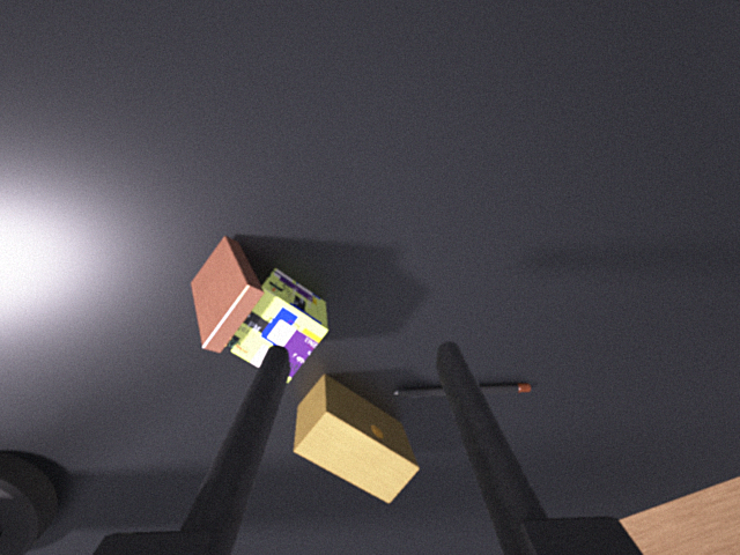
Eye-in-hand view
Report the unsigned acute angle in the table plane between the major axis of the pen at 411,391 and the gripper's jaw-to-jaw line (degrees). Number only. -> 4
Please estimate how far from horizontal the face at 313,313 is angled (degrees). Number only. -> 89
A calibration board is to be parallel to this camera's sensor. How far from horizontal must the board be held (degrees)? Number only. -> 15
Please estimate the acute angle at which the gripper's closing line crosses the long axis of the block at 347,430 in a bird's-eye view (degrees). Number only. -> 40
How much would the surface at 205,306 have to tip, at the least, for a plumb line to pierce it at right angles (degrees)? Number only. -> 62
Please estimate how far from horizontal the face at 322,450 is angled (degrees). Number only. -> 0
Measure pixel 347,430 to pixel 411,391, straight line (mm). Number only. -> 72
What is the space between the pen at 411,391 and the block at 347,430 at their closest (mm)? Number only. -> 20
